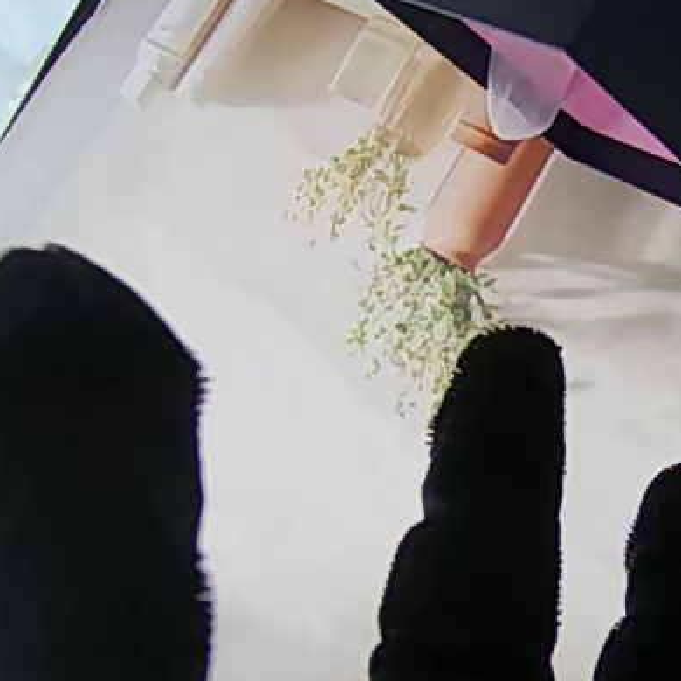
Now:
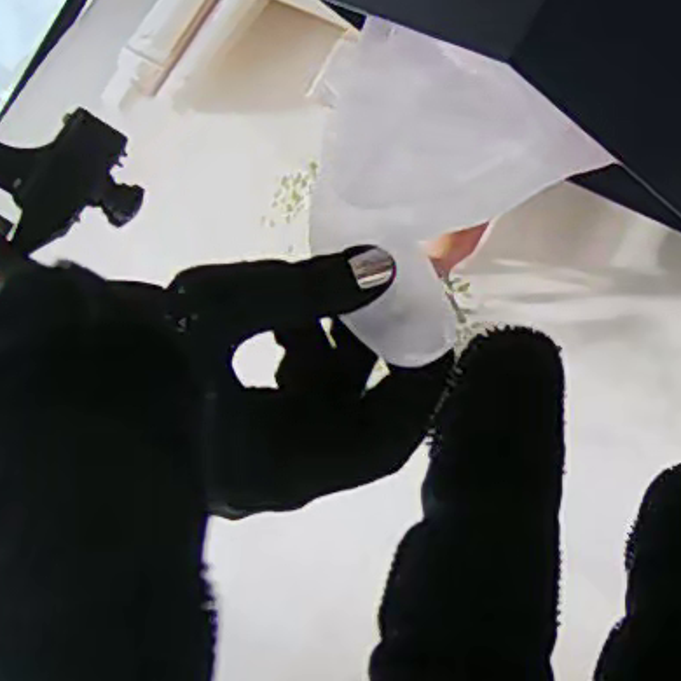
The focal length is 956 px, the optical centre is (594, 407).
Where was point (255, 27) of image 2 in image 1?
[276, 18]
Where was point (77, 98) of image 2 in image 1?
[96, 92]
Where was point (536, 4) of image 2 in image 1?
out of view
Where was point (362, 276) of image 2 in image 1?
moved
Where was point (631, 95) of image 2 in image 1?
out of view
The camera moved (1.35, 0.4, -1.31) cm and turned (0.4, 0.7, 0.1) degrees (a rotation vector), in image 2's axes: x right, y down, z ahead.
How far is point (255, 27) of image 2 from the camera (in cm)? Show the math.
Same point in image 1: (276, 18)
Lens distortion: small
Without the rotation = (276, 18) rotated by (-0.4, -0.7, -0.1) degrees = (263, 25)
Disparity in x = 263 - 255 = 8 px, too small to triangulate
Depth by eye ≈ 98.2 cm
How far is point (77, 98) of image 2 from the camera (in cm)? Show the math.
Same point in image 1: (96, 92)
Lens distortion: small
Without the rotation = (96, 92) rotated by (-0.4, -0.7, -0.1) degrees = (82, 98)
Disparity in x = 82 - 77 = 5 px, too small to triangulate
Depth by eye ≈ 110.7 cm
